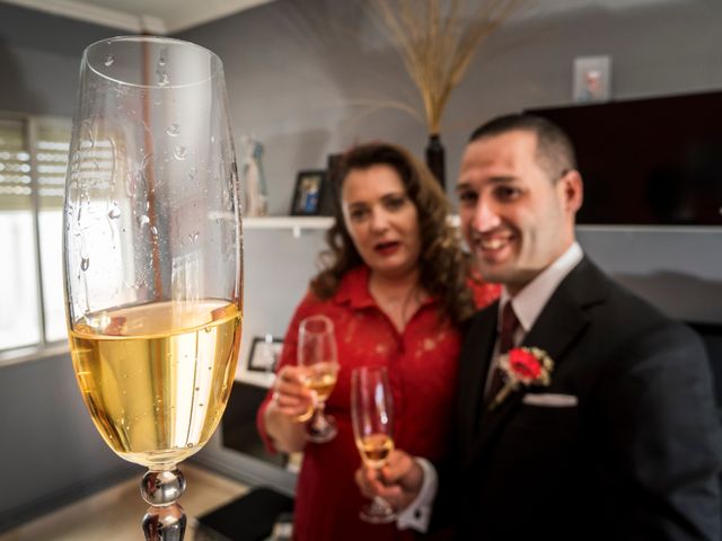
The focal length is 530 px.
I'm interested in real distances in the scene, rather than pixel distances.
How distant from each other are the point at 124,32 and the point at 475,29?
281 centimetres

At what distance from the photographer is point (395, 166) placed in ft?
5.67

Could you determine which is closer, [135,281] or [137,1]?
[135,281]

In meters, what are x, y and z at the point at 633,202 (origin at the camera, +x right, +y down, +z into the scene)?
(1.05, -0.26, 2.04)

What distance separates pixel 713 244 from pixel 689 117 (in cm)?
59

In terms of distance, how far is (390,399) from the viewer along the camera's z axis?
4.16 ft

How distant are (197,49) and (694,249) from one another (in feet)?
8.10

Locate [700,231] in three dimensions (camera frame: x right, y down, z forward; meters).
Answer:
(1.41, -0.16, 2.21)

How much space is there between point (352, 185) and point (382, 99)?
1.59 metres

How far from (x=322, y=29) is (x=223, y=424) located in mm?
2827

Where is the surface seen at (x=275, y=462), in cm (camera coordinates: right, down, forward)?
(-60, 135, 372)

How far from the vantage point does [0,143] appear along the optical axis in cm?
346

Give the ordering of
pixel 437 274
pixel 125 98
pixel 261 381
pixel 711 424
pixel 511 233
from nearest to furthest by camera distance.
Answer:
pixel 125 98
pixel 711 424
pixel 511 233
pixel 437 274
pixel 261 381

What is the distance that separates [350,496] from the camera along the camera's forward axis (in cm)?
168

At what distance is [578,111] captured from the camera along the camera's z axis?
2.10 metres

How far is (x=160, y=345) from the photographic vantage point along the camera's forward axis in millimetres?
273

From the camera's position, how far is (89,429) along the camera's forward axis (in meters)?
3.82

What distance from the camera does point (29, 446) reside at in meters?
3.57

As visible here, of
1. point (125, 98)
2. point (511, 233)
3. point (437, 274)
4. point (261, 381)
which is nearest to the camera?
point (125, 98)

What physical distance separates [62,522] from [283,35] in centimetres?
358

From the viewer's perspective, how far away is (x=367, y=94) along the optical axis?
317 cm

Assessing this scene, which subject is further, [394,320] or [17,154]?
[17,154]

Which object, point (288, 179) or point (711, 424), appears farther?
point (288, 179)
